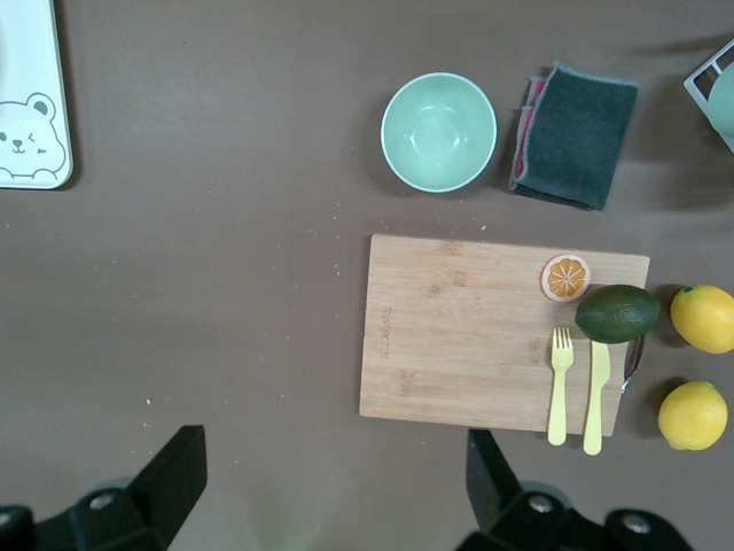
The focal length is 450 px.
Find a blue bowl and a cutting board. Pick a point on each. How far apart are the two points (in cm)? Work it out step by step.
Blue bowl: at (439, 123), depth: about 49.5 cm
Cutting board: at (460, 318), depth: about 54.3 cm
Gap across the image: about 22.4 cm
Depth gap = 54.3 - 49.5 = 4.8 cm
Straight-line distance = sqrt(gap across the image^2 + depth gap^2) = sqrt(22.4^2 + 4.8^2) = 22.9 cm
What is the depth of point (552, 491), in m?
0.602
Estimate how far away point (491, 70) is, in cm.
49.3
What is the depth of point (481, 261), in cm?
52.6
